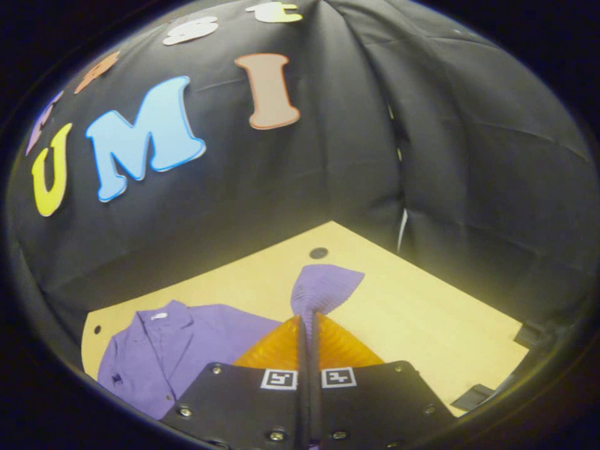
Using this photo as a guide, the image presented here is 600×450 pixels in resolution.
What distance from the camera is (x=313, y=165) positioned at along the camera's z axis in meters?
0.378

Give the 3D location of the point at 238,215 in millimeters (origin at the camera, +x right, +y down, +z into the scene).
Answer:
(-125, -21, 392)

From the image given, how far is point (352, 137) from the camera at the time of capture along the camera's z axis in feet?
1.200

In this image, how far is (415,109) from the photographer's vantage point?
1.130 feet

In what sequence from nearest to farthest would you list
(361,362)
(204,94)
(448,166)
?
(361,362) → (204,94) → (448,166)

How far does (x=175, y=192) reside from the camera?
0.359 metres

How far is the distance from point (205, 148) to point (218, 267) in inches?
11.57

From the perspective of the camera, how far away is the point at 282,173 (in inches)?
14.83

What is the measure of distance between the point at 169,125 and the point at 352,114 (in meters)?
0.385

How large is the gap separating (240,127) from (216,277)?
13.80 inches

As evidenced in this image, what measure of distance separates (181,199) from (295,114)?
302 mm

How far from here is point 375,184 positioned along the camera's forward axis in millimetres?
405

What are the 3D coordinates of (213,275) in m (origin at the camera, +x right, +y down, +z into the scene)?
(-0.190, 0.125, 0.397)

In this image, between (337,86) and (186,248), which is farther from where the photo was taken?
(186,248)

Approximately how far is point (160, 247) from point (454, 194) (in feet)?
2.431

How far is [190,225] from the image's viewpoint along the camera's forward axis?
384mm

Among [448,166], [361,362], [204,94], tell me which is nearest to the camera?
[361,362]

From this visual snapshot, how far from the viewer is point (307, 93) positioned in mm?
330

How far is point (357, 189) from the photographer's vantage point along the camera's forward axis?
1.325 ft

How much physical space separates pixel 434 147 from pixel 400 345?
0.483 metres

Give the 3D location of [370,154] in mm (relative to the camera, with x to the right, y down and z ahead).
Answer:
(147, -171, 380)

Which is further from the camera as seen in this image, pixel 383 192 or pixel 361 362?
pixel 383 192

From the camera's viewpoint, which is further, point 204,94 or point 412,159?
point 412,159
